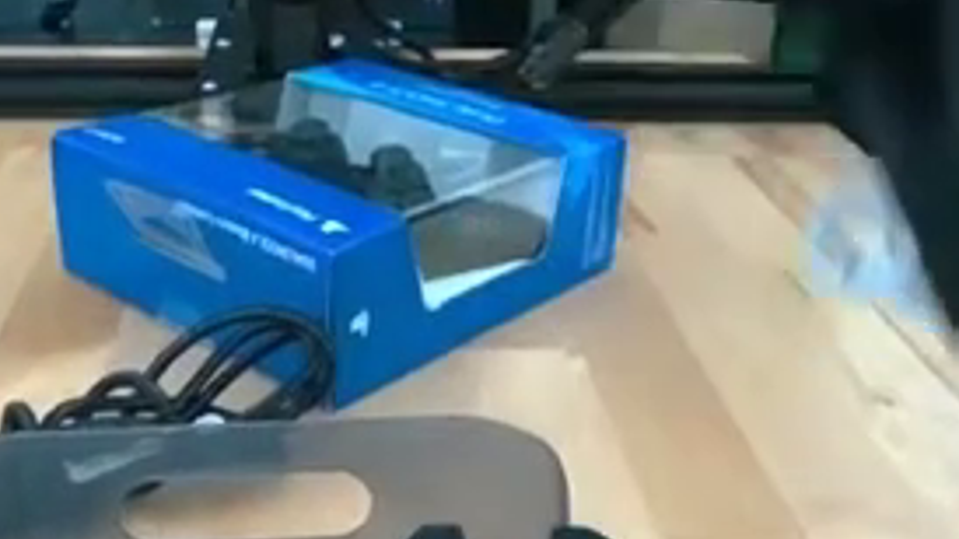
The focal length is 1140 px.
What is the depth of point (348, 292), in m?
0.403
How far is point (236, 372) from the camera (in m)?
0.400
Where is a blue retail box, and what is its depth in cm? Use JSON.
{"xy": [386, 222], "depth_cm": 41.4}
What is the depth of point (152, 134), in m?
0.489
